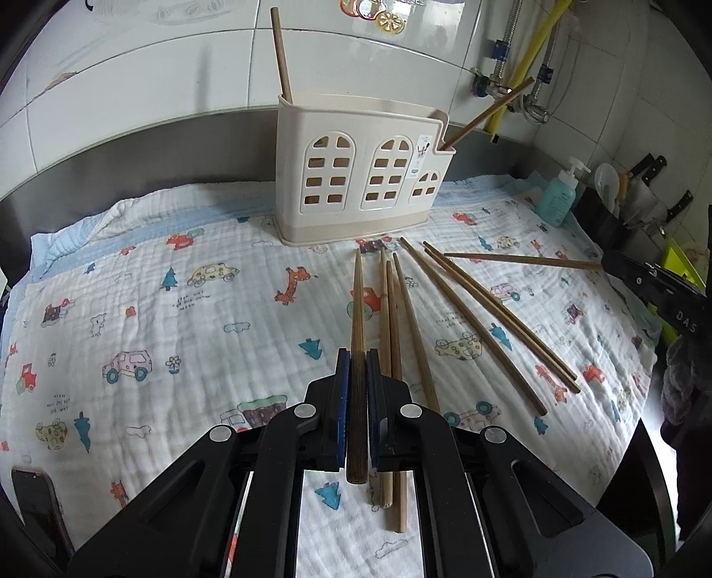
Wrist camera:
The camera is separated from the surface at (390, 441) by 0.070 m.
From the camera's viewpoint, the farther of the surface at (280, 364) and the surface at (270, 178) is the surface at (270, 178).
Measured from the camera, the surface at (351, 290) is 0.247 m away.
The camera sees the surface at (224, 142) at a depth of 0.266 m.
